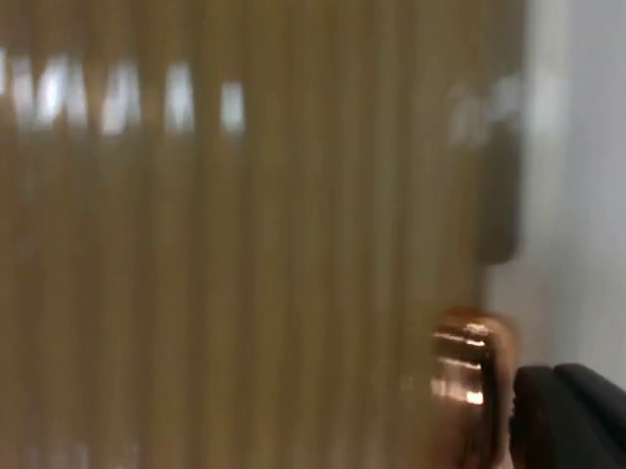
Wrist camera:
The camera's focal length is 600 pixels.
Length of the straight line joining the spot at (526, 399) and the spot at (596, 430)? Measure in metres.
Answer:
~0.02 m
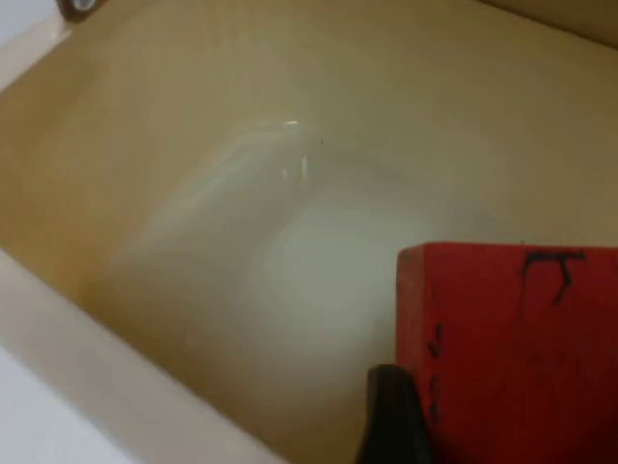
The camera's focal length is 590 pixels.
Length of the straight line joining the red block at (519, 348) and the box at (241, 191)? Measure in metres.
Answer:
~0.30 m
